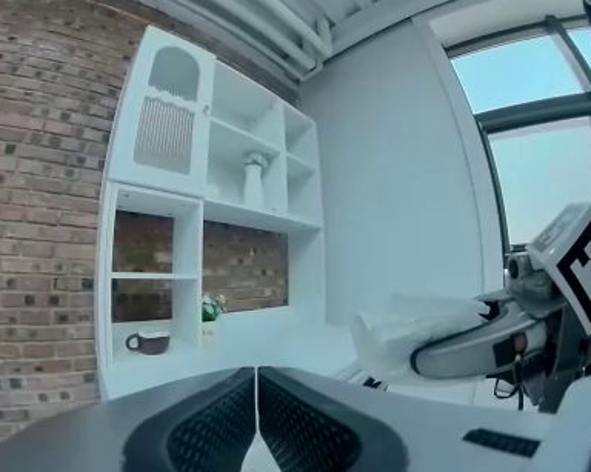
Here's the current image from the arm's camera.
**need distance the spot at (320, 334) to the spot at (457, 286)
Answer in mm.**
About 721 mm

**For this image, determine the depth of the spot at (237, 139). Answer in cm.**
About 91.2 cm

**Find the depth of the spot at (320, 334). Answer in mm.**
About 963 mm

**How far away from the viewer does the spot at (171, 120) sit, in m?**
About 0.645 m

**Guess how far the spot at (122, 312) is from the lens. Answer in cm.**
About 68.8 cm

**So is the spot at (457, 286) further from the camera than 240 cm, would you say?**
No

